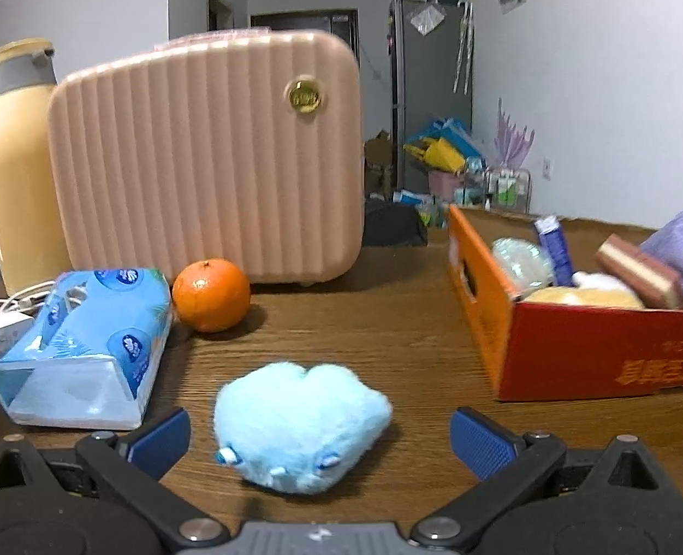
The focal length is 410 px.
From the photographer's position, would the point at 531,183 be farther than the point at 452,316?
Yes

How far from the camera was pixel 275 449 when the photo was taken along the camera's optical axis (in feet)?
0.532

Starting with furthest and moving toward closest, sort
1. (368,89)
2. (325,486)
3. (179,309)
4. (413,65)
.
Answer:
(368,89) → (413,65) → (179,309) → (325,486)

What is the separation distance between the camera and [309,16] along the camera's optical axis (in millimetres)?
3857

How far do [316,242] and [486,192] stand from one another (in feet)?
5.728

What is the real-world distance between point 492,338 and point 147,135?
0.314 metres

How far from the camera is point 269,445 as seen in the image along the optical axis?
163mm

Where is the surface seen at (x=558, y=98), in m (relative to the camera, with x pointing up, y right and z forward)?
(0.781, 0.933, 1.454)

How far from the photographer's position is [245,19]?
12.303 feet

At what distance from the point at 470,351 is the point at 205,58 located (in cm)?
31.0

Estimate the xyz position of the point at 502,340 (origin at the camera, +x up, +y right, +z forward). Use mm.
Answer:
(-35, 94, 224)

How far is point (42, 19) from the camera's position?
73.01 inches

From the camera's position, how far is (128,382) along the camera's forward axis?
0.196 m

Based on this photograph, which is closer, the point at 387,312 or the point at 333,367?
the point at 333,367

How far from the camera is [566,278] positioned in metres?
0.334

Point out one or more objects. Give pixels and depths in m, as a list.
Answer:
- orange (212, 295): 0.293 m
- pink case (209, 164): 0.324 m
- light blue plush toy (300, 426): 0.172 m
- blue tissue pack (89, 344): 0.191 m
- brown table (379, 328): 0.318 m

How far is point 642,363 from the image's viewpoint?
0.683ft

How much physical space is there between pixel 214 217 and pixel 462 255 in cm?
21.7
